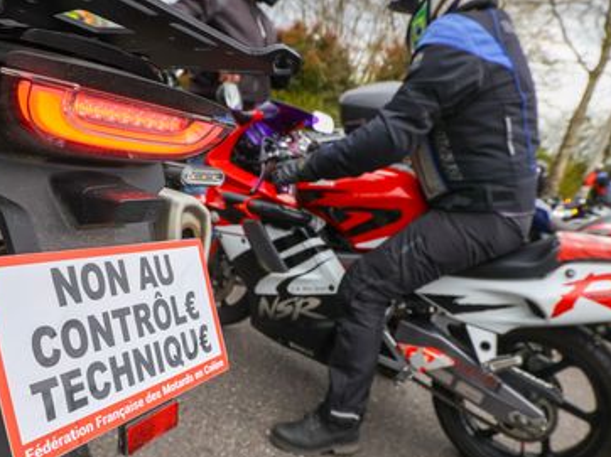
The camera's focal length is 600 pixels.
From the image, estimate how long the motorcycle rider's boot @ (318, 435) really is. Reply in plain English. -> Roughly 0.29 meters.
